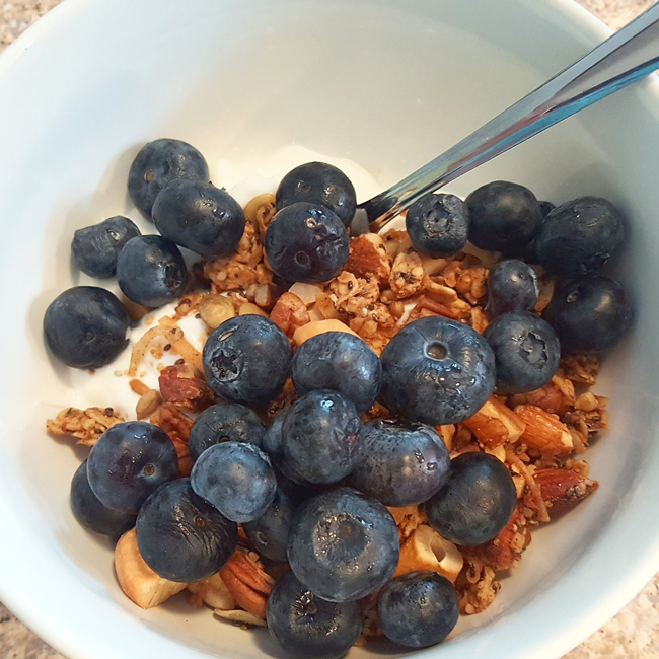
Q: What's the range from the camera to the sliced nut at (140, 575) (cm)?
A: 13.7
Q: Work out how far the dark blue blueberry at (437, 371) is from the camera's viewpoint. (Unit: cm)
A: 13.5
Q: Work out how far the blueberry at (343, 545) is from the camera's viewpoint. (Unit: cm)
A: 12.4
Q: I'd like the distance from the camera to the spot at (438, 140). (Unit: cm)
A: 17.6
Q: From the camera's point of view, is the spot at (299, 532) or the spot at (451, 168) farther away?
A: spot at (451, 168)
